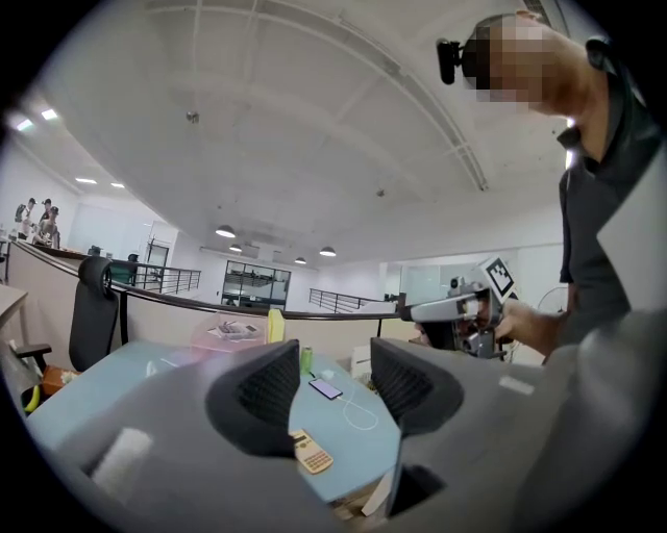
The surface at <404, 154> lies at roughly 237 cm from the camera.
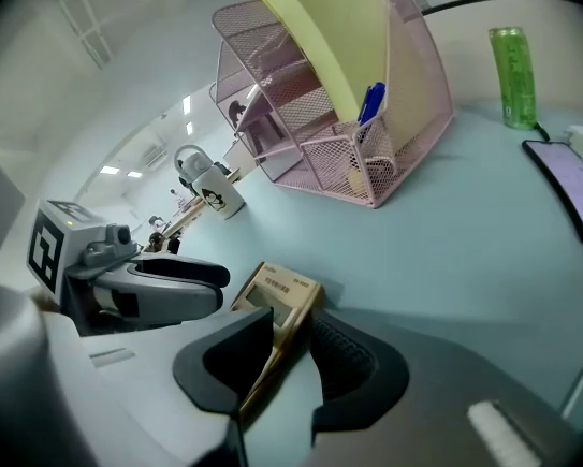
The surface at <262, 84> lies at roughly 14 cm from the camera.
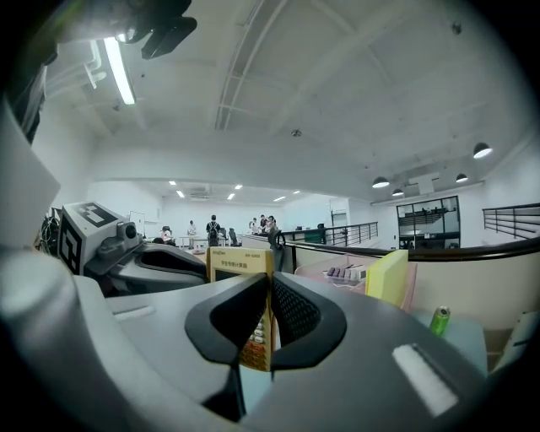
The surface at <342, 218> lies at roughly 516 cm from the camera.
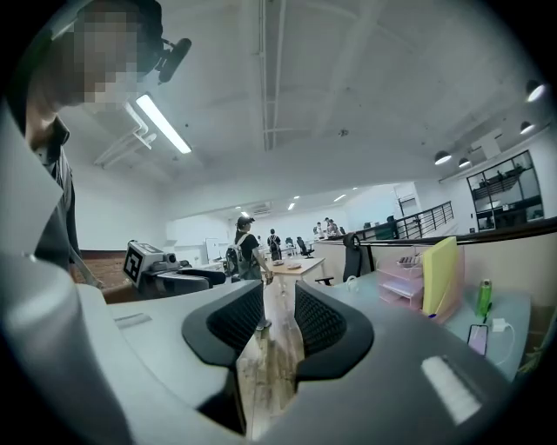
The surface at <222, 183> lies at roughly 288 cm from the camera.
